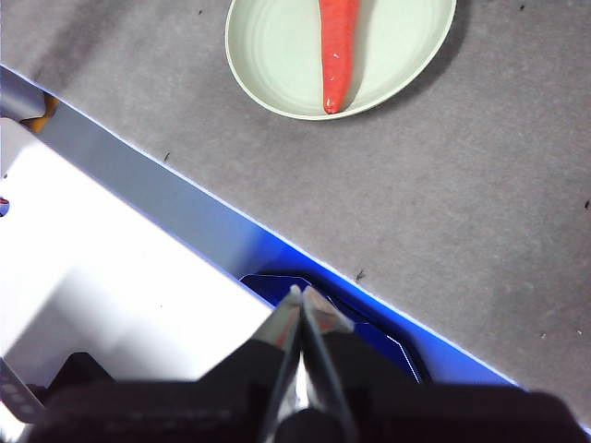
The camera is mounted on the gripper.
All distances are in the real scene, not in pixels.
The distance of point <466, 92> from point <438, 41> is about 4.5 centimetres.
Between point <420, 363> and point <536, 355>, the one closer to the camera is point <536, 355>.
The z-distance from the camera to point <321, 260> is 33.3 centimetres.
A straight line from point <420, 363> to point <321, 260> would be 71.1 centimetres long.
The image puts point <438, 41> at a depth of 31.7 centimetres.
